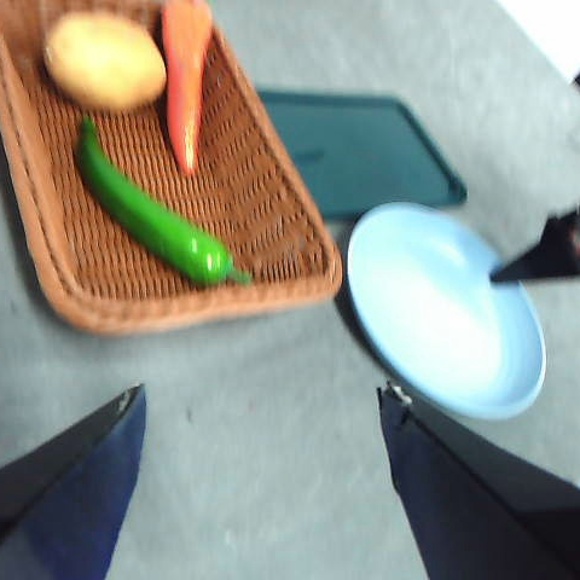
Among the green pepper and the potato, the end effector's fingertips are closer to the green pepper.
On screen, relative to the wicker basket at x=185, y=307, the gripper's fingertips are lower.
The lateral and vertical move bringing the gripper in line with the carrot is 60mm to the left and 81mm up.
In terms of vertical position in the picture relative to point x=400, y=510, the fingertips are further up.
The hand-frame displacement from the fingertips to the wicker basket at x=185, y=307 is 44mm to the left, 43mm down and 166mm forward.
